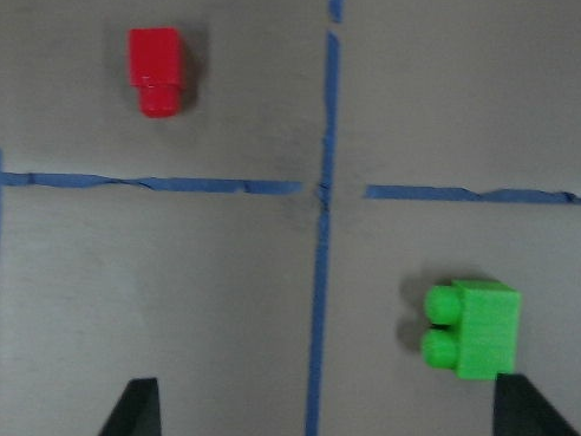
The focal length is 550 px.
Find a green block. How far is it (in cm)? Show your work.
Position in the image: (476, 312)
Edge pixels: (466, 378), (474, 281)
Size in pixels = sqrt((474 - 466)**2 + (378 - 281)**2) = 97 px
Physical size ~ 6.6 cm
Distance = focal length * physical size / size in pixels = 550 * 6.6 / 97 = 37.4 cm
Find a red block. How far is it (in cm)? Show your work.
Position in the image: (156, 62)
Edge pixels: (154, 29), (158, 117)
Size in pixels = sqrt((158 - 154)**2 + (117 - 29)**2) = 88 px
Physical size ~ 5.8 cm
Distance = focal length * physical size / size in pixels = 550 * 5.8 / 88 = 36.2 cm
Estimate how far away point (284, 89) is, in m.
0.393
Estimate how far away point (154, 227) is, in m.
0.399
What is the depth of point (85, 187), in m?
0.396
